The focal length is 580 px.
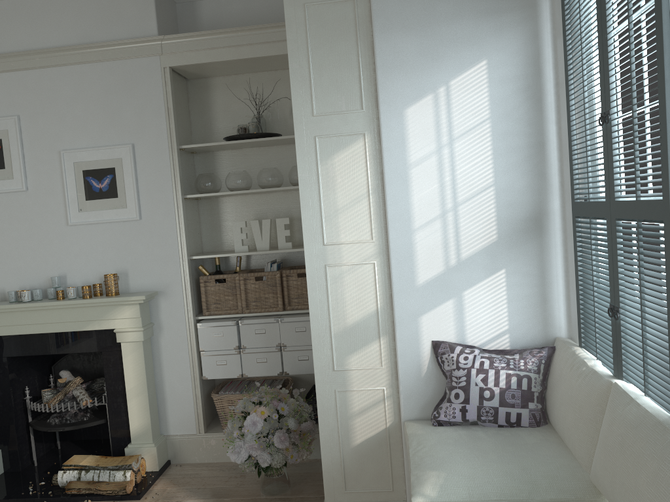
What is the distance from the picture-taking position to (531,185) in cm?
261

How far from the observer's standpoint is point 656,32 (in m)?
1.58

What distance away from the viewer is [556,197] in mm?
2600

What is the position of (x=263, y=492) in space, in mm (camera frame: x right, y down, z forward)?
(-419, 1414, 3394)

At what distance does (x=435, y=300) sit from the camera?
8.81 feet

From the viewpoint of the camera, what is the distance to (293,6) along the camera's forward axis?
2.68 meters

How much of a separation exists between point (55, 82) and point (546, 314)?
3346mm

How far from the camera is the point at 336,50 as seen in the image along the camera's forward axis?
2.68 meters

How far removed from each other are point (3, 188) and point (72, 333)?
1084 millimetres

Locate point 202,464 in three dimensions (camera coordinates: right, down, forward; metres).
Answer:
(-0.89, 1.43, 3.88)

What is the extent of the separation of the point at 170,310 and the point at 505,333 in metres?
2.22

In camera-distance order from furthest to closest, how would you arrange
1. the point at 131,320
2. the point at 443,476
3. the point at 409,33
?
the point at 131,320 > the point at 409,33 > the point at 443,476

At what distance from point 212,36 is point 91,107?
0.93m

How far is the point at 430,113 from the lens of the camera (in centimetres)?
262

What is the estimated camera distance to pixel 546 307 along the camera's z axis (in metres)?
2.64

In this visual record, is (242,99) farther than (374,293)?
Yes

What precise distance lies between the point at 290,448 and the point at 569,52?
2462mm

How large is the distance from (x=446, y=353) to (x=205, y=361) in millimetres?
1830

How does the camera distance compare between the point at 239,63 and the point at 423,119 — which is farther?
the point at 239,63

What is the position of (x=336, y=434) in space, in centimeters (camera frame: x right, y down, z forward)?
(1, 89, 282)

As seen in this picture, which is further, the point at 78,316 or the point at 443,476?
the point at 78,316

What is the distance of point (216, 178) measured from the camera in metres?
3.91

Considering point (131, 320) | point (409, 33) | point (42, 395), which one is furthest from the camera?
point (42, 395)
